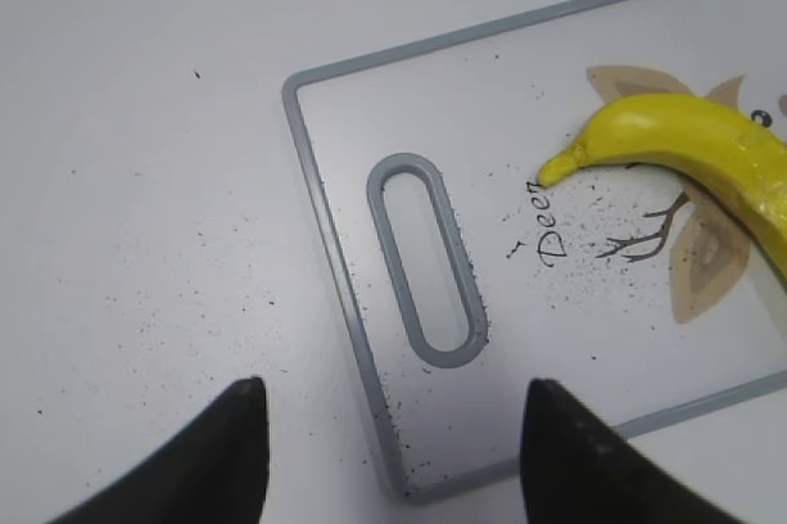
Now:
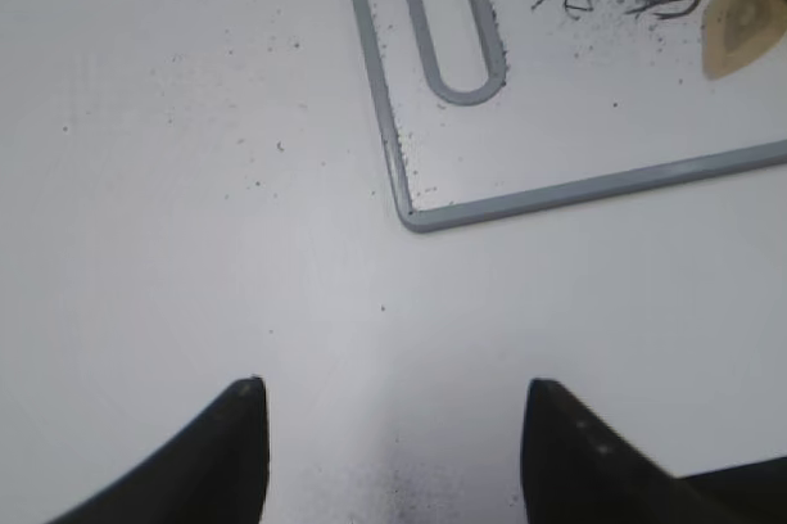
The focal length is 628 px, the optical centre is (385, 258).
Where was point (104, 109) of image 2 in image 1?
[70, 399]
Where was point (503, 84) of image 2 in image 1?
[486, 341]
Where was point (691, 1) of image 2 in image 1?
[658, 241]
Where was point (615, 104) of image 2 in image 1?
[593, 358]
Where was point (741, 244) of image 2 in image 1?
[715, 485]
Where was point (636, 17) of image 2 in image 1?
[607, 261]
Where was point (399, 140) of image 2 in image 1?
[389, 412]
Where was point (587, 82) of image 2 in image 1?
[566, 334]
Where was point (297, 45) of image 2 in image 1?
[272, 303]
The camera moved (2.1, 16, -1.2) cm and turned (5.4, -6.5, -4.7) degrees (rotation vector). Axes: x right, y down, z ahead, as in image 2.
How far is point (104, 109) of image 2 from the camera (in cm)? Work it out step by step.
Match in image 1: (70, 399)
Lens distortion: small
Without the rotation = (70, 399) rotated by (-5.4, 6.5, 4.7) degrees = (136, 431)
Shift in y = 431 - 109 = 322 px
Pixels from centre = 431 - 258 = 173 px
Depth = (focal length · move down - pixels from centre · move ahead) / shift = (628 · 16 - 173 · (-1.2)) / 322 = (10048 - (-207.6)) / 322 = 10255.6 / 322 = 31.8 cm
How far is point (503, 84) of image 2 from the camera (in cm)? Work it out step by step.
Match in image 1: (486, 341)
Lens distortion: small
Without the rotation = (486, 341) rotated by (-5.4, 6.5, 4.7) degrees = (553, 416)
Shift in y = 416 - 84 = 332 px
Pixels from centre = 416 - 258 = 158 px
Depth = (focal length · move down - pixels from centre · move ahead) / shift = (628 · 16 - 158 · (-1.2)) / 332 = (10048 - (-189.6)) / 332 = 10237.6 / 332 = 30.8 cm
